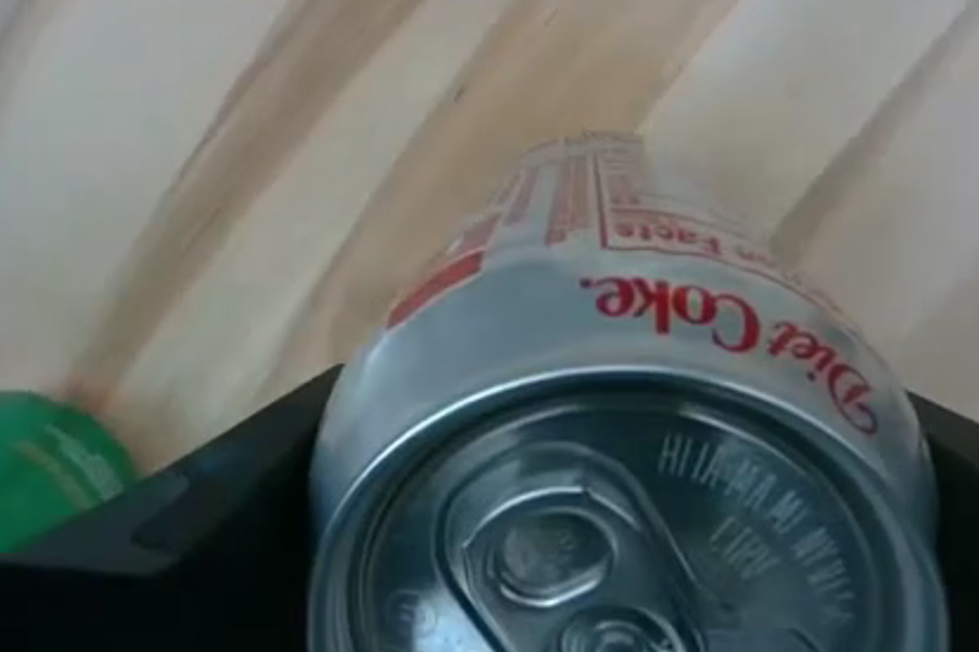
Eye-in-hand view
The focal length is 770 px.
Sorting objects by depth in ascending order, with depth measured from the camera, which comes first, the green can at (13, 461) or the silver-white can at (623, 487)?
the silver-white can
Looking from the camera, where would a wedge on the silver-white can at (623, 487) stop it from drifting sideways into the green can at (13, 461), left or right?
left
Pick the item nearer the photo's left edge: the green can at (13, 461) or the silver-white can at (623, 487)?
the green can
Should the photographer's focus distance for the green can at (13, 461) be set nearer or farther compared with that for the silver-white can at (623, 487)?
farther
